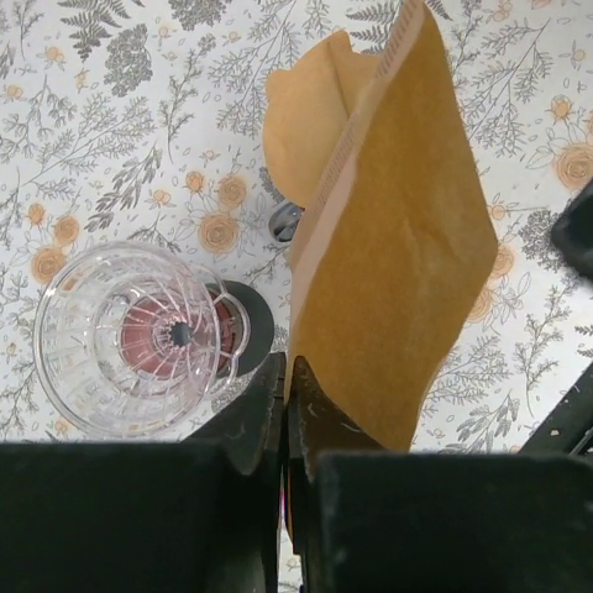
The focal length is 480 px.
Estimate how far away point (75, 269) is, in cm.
26.0
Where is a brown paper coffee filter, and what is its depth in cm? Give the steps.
Location: (313, 95)
Opposite edges: (272, 175), (341, 33)
Size in pixels = √((341 - 272)² + (175 - 33)²) = 158 px
True size ≈ 8.7 cm
Depth = focal length × true size / size in pixels = 480 × 8.7 / 158 = 26.4 cm
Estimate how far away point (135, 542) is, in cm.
3.0
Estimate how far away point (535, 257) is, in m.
0.417
